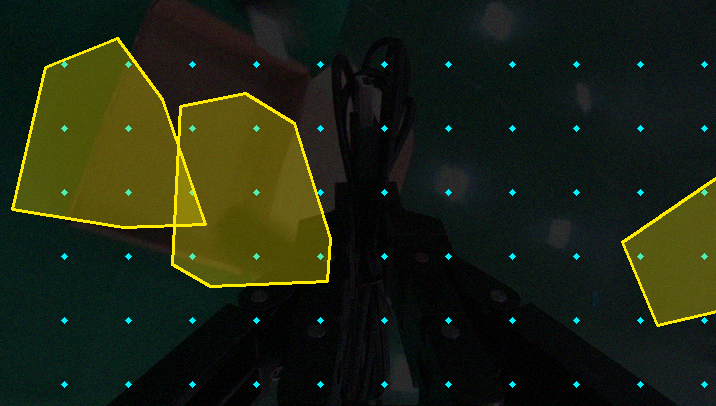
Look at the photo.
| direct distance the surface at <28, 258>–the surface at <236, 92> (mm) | 269 |
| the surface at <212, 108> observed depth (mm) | 511 |
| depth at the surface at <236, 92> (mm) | 527 |
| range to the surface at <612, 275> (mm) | 1080 |
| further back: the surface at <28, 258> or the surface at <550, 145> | surface at <550, 145> |
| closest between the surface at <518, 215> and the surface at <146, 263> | surface at <146, 263> |
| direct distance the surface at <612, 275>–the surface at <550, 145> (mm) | 385 |
